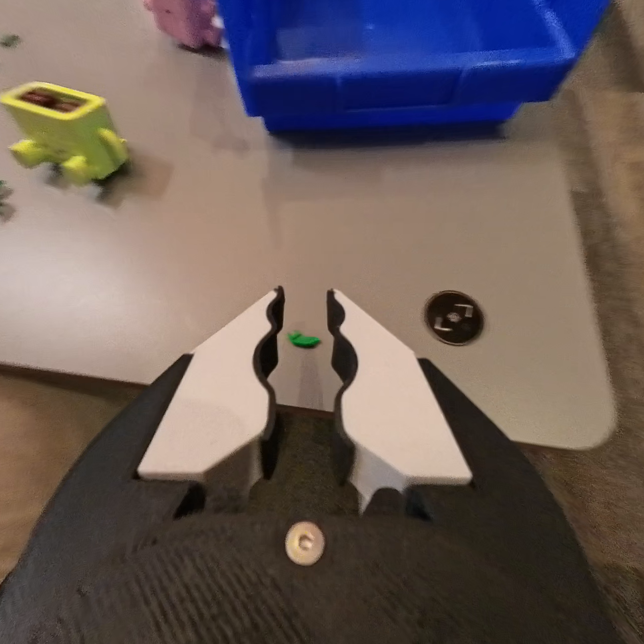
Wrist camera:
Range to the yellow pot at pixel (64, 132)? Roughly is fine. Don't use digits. twenty centimetres
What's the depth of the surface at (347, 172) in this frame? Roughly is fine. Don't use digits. twenty-three centimetres
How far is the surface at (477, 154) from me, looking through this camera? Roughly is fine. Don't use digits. twenty-four centimetres
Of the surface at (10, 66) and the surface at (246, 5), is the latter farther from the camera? no
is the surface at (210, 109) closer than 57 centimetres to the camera yes
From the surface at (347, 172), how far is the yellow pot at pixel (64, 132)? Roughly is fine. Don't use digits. nineteen centimetres
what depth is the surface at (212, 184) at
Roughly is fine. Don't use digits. twenty-three centimetres
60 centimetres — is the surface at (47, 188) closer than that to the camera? yes
